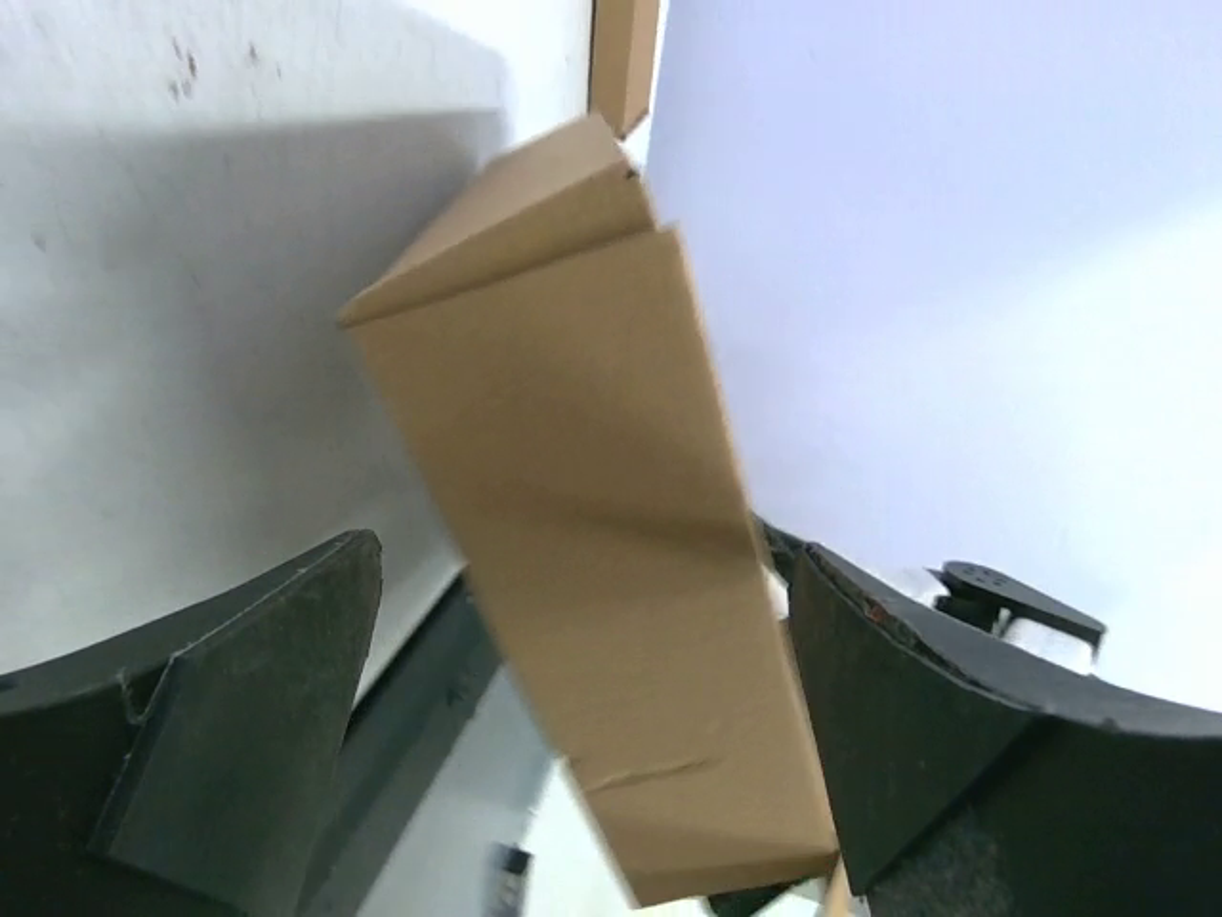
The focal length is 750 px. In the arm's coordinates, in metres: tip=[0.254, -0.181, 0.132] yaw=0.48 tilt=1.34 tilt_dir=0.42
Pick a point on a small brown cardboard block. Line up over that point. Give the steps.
Small brown cardboard block: at (531, 342)
Spot straight below the gripper: (61, 438)
Offset right in the image: about 0.025 m
Offset up in the image: about 0.030 m
Image right, in the arm's axes = (cos(yaw), sin(yaw)) = (cos(0.48), sin(0.48)) = (0.887, 0.462)
Image up, in the arm's axes = (-sin(yaw), cos(yaw)) = (-0.462, 0.887)
Move = offset right * image right + offset up * image up = 0.025 * (0.887, 0.462) + 0.030 * (-0.462, 0.887) = (0.008, 0.038) m
New position = tip + move = (0.254, -0.181) + (0.008, 0.038) = (0.262, -0.143) m
Length of the move = sqrt(0.008^2 + 0.038^2) = 0.039 m
Lined up to begin with (within 0.02 m)? 0.039 >= 0.02, so no
